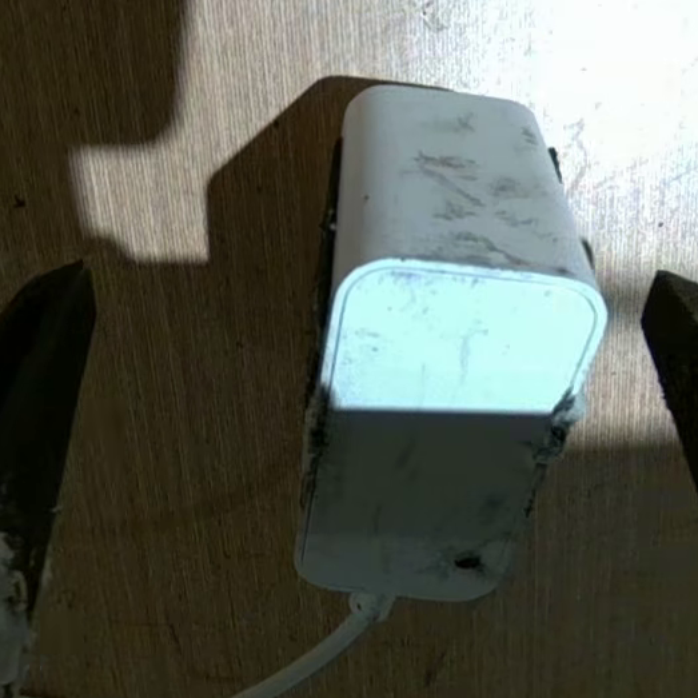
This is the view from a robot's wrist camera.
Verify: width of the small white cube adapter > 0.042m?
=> nope
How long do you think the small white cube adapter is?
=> approx. 0.071m
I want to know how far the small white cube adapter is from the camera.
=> approx. 0.097m
